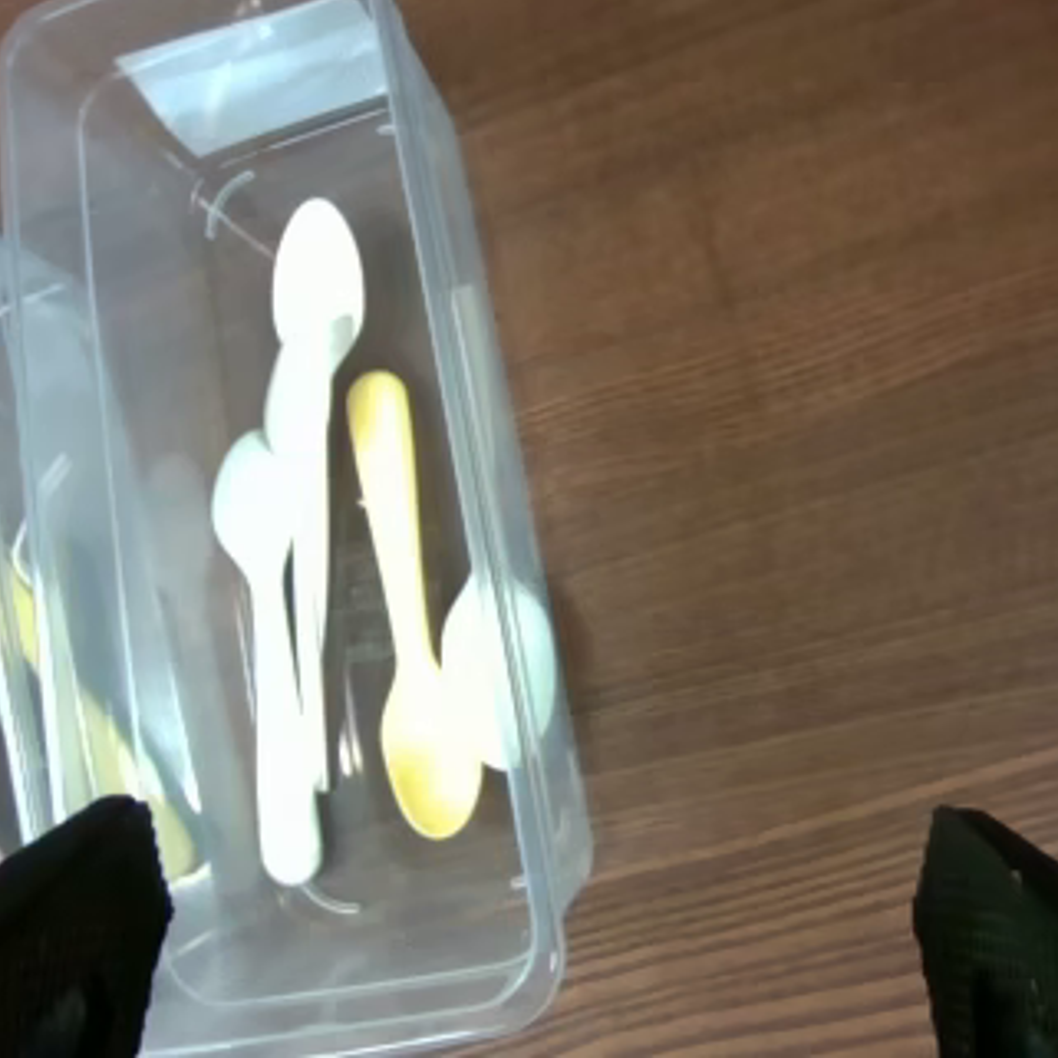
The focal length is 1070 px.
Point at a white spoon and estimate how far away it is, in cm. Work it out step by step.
Pixel: (252, 499)
Edge pixels: (245, 437), (284, 883)
Size in the image = sqrt((284 - 245)**2 + (883 - 437)**2) = 448 px
Real size ~ 15.9 cm
Distance from the camera = focal length * real size / size in the image = 1070 * 15.9 / 448 = 38.0 cm
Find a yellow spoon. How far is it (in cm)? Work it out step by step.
Pixel: (433, 766)
Edge pixels: (356, 380), (446, 836)
Size in the image = sqrt((446 - 356)**2 + (836 - 380)**2) = 465 px
Real size ~ 15.9 cm
Distance from the camera = focal length * real size / size in the image = 1070 * 15.9 / 465 = 36.6 cm
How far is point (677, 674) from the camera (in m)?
0.351
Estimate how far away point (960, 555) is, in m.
0.336
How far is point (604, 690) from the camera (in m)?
0.356
